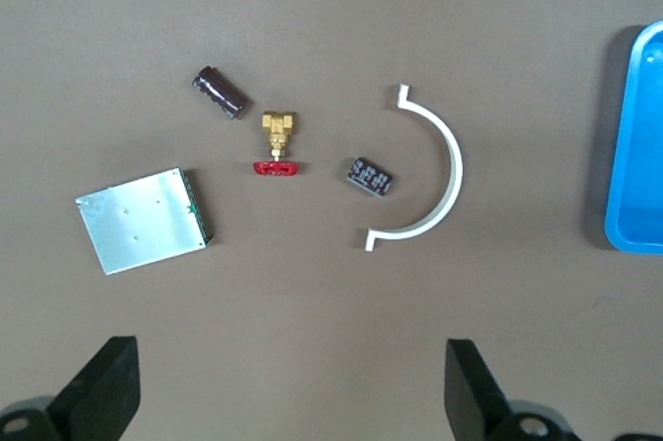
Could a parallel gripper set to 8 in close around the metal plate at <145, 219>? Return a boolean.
true
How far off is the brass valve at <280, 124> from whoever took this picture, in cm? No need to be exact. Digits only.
60
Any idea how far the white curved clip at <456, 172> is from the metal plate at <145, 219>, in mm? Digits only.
364
